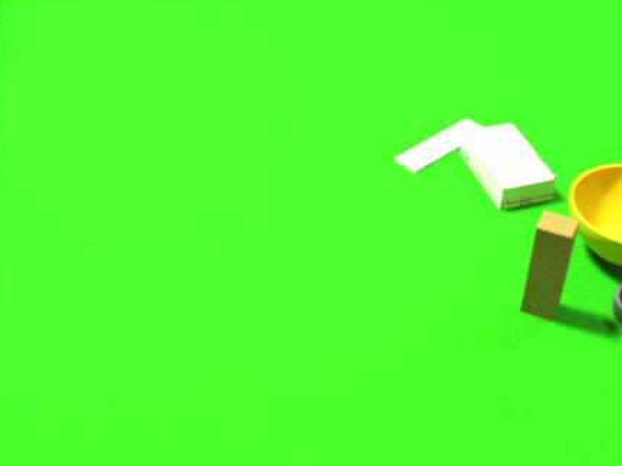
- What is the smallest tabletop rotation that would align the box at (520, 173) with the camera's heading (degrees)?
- approximately 12°
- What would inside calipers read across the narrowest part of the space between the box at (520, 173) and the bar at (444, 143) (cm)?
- approximately 0.6 cm
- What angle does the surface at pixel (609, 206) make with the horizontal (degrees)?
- approximately 50°
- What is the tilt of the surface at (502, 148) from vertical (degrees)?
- approximately 90°
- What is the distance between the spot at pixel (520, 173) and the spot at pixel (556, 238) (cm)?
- approximately 17.9 cm
